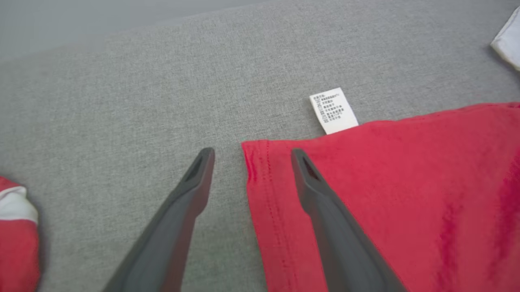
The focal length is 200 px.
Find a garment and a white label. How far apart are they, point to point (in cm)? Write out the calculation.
Garment: at (406, 195), depth: about 13.0 cm
White label: at (334, 110), depth: about 14.6 cm
Gap in the image plane: about 7.3 cm
Depth gap = 14.6 - 13.0 = 1.6 cm
Straight-line distance = sqrt(gap in the image plane^2 + depth gap^2) = sqrt(7.3^2 + 1.6^2) = 7.5 cm
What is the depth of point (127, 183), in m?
0.14
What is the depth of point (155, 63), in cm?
17.4
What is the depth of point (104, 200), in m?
0.13
